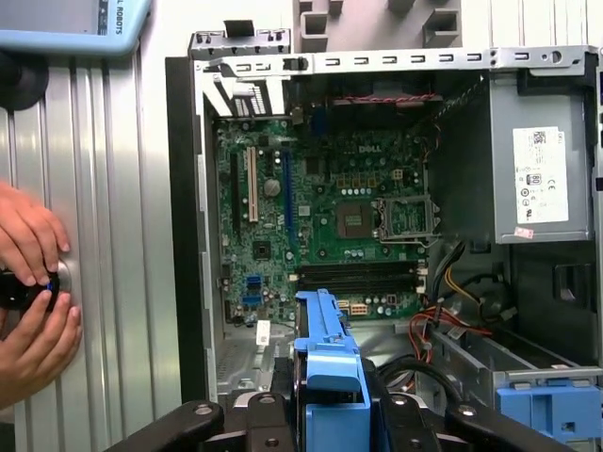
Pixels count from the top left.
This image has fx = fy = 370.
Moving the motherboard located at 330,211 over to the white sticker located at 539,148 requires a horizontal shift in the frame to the right.
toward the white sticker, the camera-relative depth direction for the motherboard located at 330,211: closer
